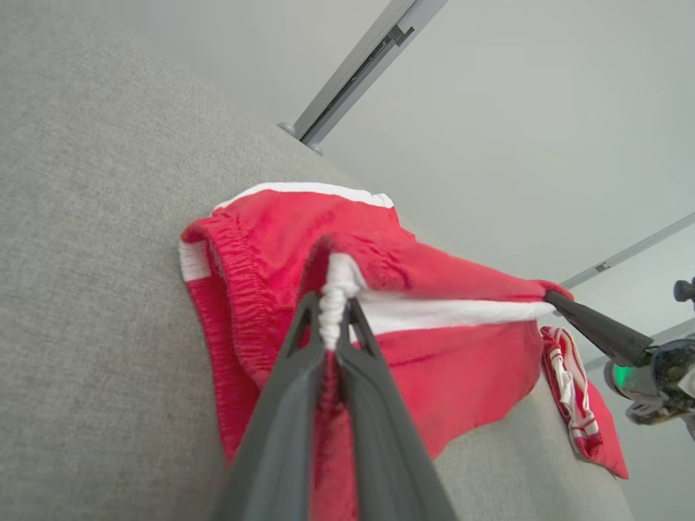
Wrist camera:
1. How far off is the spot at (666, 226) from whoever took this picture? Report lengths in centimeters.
Depth: 105.6 centimeters.
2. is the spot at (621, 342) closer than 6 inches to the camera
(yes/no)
No
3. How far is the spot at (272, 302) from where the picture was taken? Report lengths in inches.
About 6.9 inches from the camera.
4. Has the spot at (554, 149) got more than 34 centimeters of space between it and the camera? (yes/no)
Yes
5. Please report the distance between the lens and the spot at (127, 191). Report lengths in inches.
I'd estimate 7.2 inches.
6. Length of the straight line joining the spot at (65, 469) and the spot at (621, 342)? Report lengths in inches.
My estimate is 14.2 inches.
